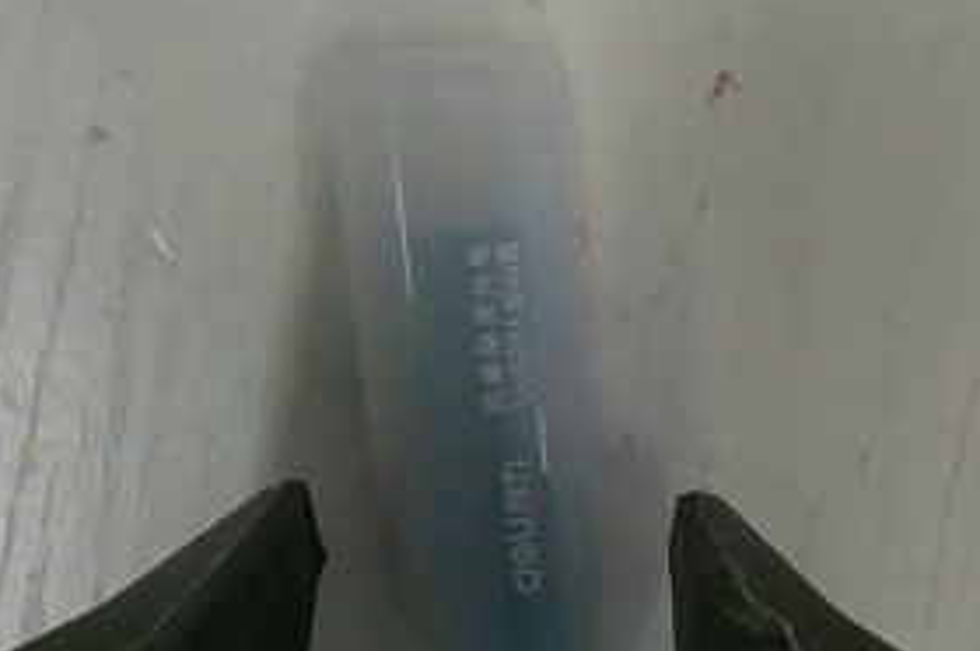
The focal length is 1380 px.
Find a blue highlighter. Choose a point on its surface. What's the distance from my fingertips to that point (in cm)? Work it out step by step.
Where the fingertips would meet: pixel (488, 523), depth ≈ 14.9 cm
Blue highlighter: pixel (449, 131), depth ≈ 14.7 cm
Forward = object depth - fingertip depth = 14.7 - 14.9 = -0.2 cm
Right of the fingertips ≈ -0.4 cm
Down from the fingertips ≈ -4.2 cm
Total distance = √(forward² + right² + down²) = √((-0.2)² + (-0.4)² + (-4.2)²) = 4.2 cm
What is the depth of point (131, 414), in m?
0.146
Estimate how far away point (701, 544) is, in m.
0.128
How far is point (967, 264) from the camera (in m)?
0.154
